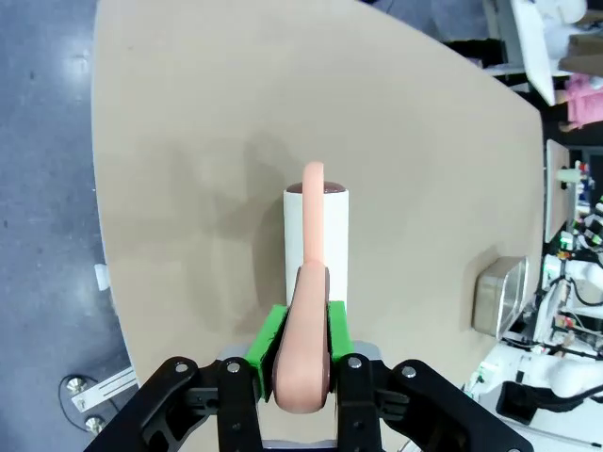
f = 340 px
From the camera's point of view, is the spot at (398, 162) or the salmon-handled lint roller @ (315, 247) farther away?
spot at (398, 162)

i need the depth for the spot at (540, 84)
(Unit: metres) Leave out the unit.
0.967

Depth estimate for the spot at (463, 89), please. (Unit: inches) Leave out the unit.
17.8

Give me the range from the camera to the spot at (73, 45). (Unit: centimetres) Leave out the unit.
73.8

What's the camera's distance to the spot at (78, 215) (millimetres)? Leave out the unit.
834

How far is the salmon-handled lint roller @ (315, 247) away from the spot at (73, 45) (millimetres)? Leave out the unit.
1032

